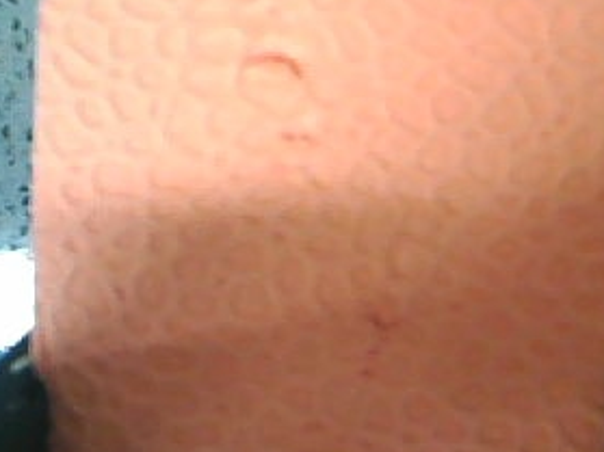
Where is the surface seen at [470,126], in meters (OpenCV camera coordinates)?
(0.016, -0.009, 0.098)

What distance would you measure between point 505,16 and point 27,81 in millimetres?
93

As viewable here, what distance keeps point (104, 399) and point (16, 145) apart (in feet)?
0.27

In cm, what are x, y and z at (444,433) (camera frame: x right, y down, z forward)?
(1.4, 1.9, 10.4)

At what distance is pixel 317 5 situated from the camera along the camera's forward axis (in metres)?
0.10

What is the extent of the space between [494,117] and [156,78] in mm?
32

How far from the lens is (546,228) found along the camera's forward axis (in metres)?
0.10

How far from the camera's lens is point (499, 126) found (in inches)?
3.86

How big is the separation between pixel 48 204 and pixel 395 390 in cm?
3.7

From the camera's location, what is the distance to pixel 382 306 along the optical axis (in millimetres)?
101

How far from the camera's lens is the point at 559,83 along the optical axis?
97 mm

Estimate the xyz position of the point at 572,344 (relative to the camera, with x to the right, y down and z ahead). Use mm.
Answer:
(25, 11, 102)

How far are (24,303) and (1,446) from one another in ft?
0.28

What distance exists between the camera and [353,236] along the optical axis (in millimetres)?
100

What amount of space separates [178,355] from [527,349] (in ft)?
0.11

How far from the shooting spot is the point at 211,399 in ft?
0.34

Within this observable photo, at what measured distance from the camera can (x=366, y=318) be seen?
0.334 ft

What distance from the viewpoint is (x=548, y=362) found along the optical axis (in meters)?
0.10
